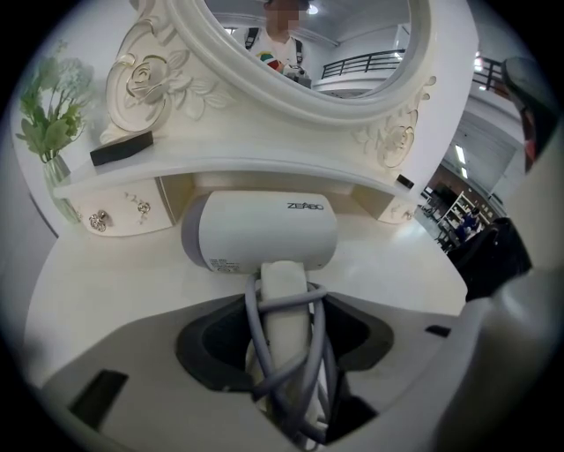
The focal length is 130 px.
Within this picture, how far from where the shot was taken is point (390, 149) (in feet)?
0.833

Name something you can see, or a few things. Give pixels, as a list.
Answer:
- dryer [263, 233]

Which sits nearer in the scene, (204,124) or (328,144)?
(204,124)

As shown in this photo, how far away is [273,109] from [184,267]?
0.824 ft

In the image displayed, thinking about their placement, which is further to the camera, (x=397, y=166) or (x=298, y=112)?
(x=397, y=166)

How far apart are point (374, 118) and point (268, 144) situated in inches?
8.77

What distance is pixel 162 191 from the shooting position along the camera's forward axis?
11.7cm

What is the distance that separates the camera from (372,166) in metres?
0.287

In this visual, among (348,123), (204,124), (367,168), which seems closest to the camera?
(204,124)

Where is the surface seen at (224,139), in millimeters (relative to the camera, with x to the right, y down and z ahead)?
(-93, -139, 180)

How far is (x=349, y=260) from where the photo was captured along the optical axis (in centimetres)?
18.7

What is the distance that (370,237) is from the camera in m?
0.233

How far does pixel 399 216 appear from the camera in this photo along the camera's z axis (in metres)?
0.269

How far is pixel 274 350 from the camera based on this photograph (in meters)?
0.061

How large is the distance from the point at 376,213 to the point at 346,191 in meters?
0.095

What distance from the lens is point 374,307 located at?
5.2cm

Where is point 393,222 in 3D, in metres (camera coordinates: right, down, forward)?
(0.286, -0.011, 0.286)

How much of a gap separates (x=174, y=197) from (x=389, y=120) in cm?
43.4
